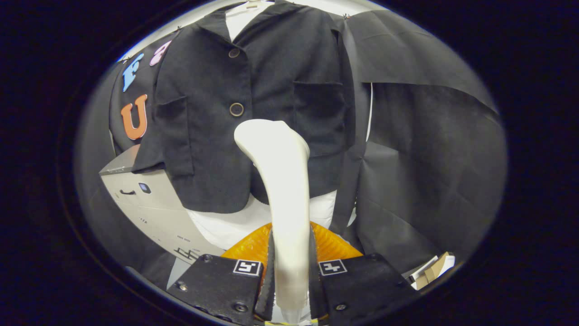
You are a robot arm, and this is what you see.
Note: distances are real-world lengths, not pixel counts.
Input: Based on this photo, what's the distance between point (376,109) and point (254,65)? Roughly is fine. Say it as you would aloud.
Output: seventy-nine centimetres
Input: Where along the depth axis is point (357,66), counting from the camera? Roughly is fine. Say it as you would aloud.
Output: sixty centimetres
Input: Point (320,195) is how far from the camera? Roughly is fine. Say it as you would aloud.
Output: twenty-nine centimetres
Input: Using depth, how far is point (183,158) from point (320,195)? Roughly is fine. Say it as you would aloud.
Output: twenty-eight centimetres
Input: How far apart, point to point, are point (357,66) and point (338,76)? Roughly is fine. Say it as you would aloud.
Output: sixty-eight centimetres
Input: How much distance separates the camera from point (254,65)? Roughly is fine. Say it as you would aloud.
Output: eighteen centimetres
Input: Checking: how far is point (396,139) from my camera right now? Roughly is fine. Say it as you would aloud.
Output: sixty-three centimetres
